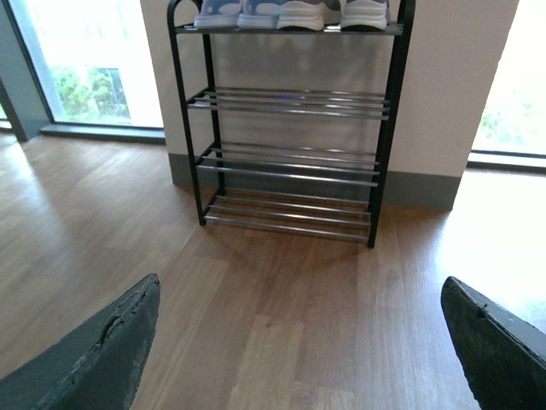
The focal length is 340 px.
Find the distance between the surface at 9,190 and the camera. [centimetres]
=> Depth: 126.8 cm.
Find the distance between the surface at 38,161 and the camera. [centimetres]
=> Depth: 146.6 cm.
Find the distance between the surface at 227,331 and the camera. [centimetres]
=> Depth: 74.1 cm.
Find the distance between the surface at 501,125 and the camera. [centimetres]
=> Depth: 117.0 cm.
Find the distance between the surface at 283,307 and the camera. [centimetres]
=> Depth: 78.7 cm.
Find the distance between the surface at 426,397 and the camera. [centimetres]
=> Depth: 60.4 cm.
